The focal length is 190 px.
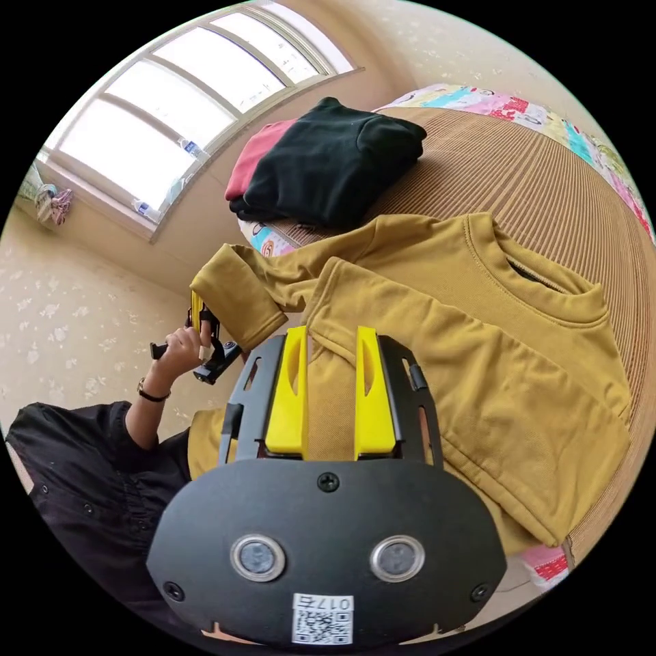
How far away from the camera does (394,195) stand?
0.291 metres

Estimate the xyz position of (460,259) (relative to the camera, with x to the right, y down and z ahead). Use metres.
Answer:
(0.164, -0.094, 0.189)

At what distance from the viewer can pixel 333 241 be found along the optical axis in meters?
0.239

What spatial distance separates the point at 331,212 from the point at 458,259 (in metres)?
0.185

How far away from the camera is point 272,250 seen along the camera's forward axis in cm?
42.7

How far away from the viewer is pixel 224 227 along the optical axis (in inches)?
41.35

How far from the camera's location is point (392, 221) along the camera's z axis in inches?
8.28

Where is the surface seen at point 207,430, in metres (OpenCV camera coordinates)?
(-0.194, 0.152, 0.255)

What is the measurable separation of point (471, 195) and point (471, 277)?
0.182 metres

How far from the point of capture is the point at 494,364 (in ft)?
0.442

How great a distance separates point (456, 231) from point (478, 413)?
0.211 metres

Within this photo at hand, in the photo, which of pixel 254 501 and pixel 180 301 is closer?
pixel 254 501

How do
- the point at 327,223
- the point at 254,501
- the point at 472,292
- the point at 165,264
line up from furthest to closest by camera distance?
the point at 165,264, the point at 327,223, the point at 472,292, the point at 254,501

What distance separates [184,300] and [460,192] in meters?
1.596

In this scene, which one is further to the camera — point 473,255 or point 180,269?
point 180,269

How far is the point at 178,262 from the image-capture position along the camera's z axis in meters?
1.015

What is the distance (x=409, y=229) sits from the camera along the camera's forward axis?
0.212 m

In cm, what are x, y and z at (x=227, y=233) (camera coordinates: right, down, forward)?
(-66.9, -69.5, 109.1)

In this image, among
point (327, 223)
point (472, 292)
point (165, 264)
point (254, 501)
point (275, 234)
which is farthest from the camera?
point (165, 264)

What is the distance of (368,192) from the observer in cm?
24.7

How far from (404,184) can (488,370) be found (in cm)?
36.2

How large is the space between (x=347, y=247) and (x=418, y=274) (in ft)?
0.324

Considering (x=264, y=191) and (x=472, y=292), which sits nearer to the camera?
(x=472, y=292)
